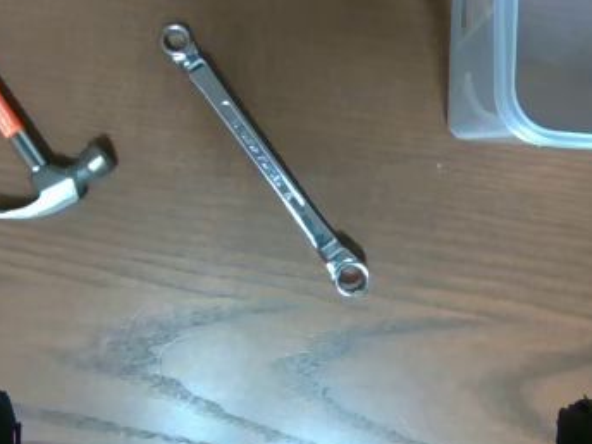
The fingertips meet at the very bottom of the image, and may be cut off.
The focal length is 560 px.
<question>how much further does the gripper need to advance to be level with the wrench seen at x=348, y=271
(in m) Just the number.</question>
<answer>0.183</answer>
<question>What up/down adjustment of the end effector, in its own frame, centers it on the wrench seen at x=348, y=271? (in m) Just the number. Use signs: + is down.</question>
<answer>0.077</answer>
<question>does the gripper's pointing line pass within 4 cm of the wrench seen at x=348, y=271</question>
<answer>Nope.</answer>
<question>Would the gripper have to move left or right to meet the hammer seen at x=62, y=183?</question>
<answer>left</answer>
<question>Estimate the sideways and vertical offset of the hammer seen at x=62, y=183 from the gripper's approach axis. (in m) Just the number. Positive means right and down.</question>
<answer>-0.112, 0.029</answer>
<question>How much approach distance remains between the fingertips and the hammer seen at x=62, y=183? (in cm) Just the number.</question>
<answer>18.7</answer>
